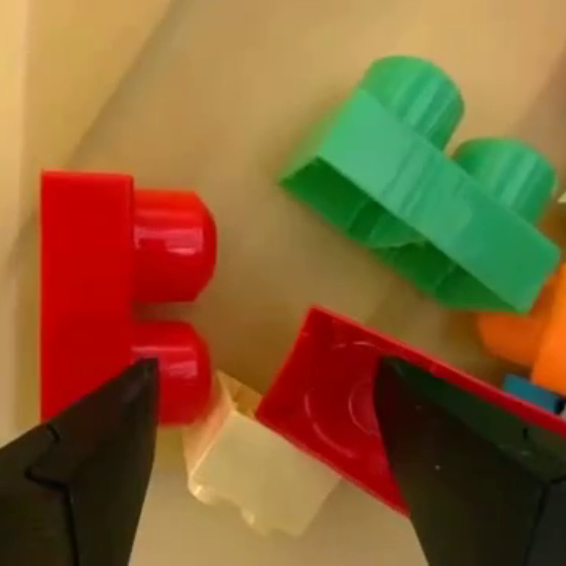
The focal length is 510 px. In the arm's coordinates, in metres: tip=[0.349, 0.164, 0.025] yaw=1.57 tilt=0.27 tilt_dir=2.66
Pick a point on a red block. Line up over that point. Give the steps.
Red block: pixel (110, 291)
Spot straight below the gripper: (243, 338)
Gap right in the picture ≈ -0.034 m
Gap up in the picture ≈ 0.018 m
Picture right, in the arm's axes = (cos(yaw), sin(yaw)) = (cos(1.57), sin(1.57)) = (0.001, 1.000)
Picture up, in the arm's axes = (-sin(yaw), cos(yaw)) = (-1.000, 0.001)
Move = gap right · picture right + gap up · picture up = -0.034 · (0.001, 1.000) + 0.018 · (-1.000, 0.001) = (-0.018, -0.034) m
Target = tip + move = (0.349, 0.164) + (-0.018, -0.034) = (0.331, 0.130) m
Distance to move = √((-0.018)² + (-0.034)²) = 0.038 m
Lined up already (within 0.02 m)? 0.038 ≥ 0.02, so no
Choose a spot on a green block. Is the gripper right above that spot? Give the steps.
Green block: pixel (418, 180)
Spot straight below the gripper: (243, 338)
Gap right in the picture ≈ 0.035 m
Gap up in the picture ≈ 0.042 m
Picture right, in the arm's axes = (cos(yaw), sin(yaw)) = (cos(1.57), sin(1.57)) = (0.001, 1.000)
Picture up, in the arm's axes = (-sin(yaw), cos(yaw)) = (-1.000, 0.001)
Move = gap right · picture right + gap up · picture up = 0.035 · (0.001, 1.000) + 0.042 · (-1.000, 0.001) = (-0.042, 0.035) m
Target = tip + move = (0.349, 0.164) + (-0.042, 0.035) = (0.307, 0.199) m
Distance to move = √((-0.042)² + 0.035²) = 0.055 m
Lined up (within 0.02 m)? 0.055 ≥ 0.02, so no
